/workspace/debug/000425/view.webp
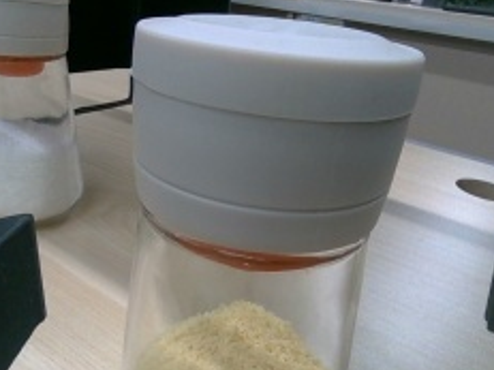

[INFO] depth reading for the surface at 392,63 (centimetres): 8
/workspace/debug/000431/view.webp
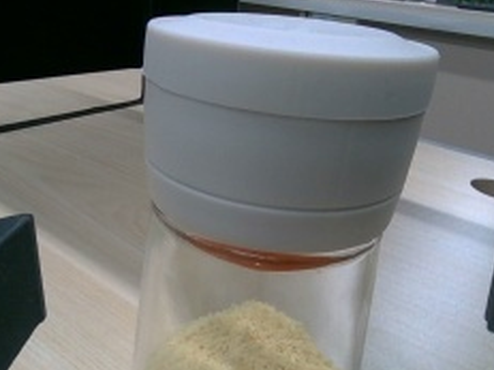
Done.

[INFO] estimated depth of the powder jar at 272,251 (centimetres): 9
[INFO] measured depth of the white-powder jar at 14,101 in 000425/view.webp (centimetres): 25
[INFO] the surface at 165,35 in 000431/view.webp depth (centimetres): 8
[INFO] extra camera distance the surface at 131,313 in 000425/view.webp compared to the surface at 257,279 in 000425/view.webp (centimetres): 2
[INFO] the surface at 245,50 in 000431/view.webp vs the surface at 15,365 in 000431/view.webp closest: surface at 245,50 in 000431/view.webp
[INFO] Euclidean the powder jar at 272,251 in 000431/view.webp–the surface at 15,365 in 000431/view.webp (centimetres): 15
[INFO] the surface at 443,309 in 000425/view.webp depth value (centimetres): 25
